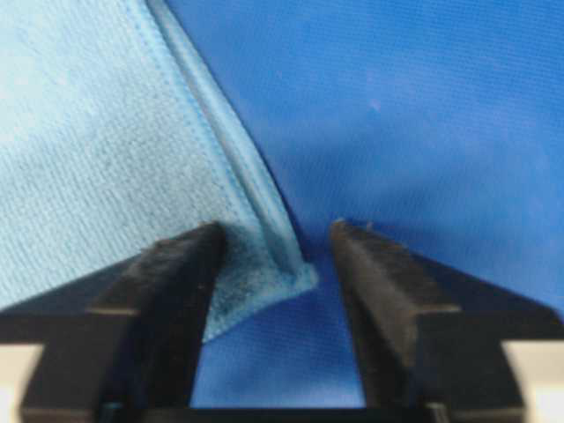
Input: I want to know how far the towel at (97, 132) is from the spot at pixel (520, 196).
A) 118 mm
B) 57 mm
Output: A
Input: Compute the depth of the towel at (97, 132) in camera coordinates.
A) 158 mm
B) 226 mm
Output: A
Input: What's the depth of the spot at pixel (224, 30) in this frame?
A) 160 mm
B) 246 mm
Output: A
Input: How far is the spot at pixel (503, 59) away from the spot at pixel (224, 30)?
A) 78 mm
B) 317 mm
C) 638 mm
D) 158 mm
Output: A
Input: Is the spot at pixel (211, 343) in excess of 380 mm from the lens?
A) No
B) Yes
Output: A
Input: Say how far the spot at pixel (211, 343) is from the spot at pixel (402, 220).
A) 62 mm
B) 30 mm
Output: A
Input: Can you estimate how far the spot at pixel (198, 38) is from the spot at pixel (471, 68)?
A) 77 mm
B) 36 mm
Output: A
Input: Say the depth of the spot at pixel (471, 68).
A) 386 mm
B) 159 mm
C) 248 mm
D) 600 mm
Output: B
